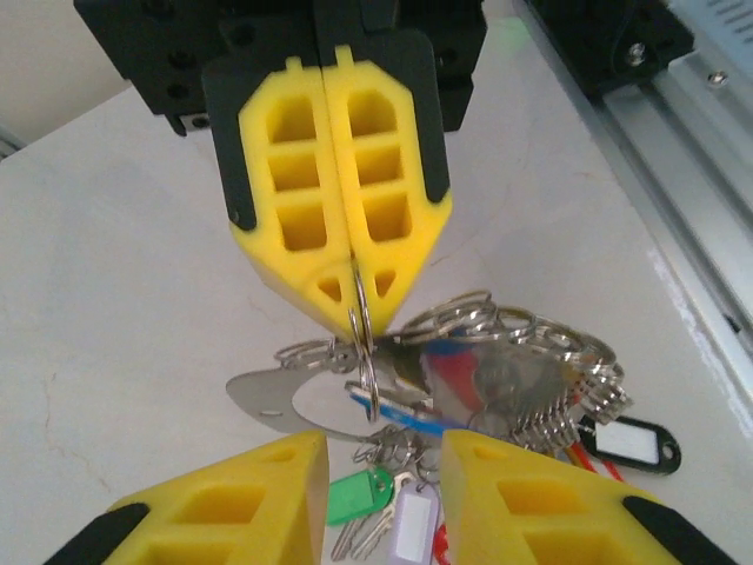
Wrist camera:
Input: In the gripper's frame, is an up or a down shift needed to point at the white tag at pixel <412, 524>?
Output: Down.
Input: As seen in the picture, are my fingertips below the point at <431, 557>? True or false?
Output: False.
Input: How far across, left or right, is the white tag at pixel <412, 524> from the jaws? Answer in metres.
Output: Right 0.016 metres.
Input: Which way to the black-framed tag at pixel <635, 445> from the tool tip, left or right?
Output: Right.
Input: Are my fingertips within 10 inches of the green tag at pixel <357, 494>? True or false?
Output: True.
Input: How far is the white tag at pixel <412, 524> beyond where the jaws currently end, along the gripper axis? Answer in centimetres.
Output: 9.1 centimetres.
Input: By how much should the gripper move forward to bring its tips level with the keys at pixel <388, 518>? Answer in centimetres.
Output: 9.6 centimetres.
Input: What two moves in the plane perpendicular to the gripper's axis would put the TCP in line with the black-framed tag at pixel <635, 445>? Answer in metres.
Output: Right 0.118 metres, then down 0.089 metres.
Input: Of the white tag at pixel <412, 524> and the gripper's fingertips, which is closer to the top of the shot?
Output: The gripper's fingertips.
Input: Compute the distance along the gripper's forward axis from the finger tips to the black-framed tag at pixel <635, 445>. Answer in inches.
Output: 3.6 inches.
